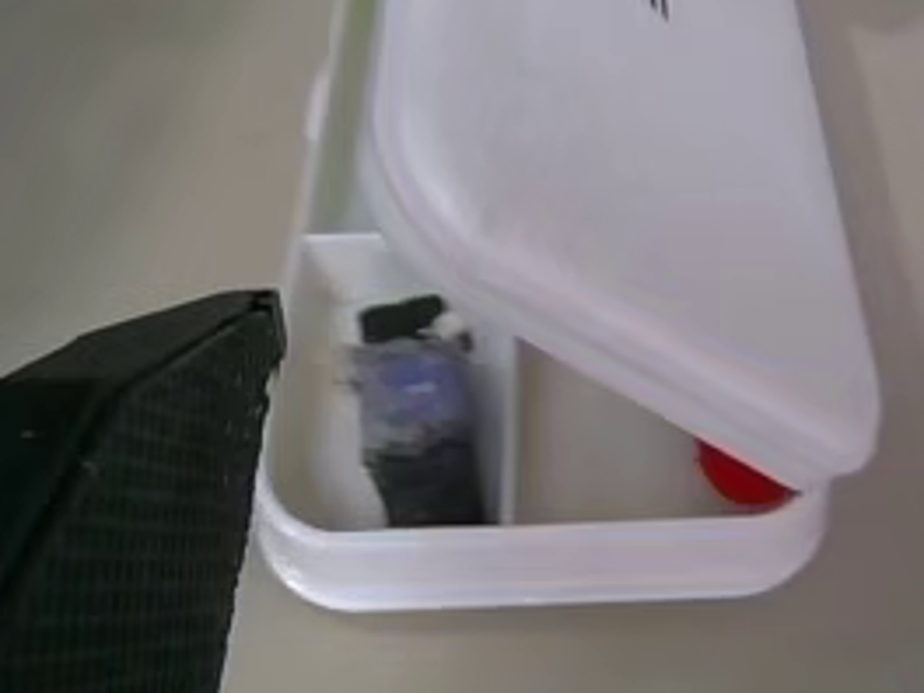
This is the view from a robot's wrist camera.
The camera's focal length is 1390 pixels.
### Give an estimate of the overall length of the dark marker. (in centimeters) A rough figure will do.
4cm

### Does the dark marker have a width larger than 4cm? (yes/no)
no

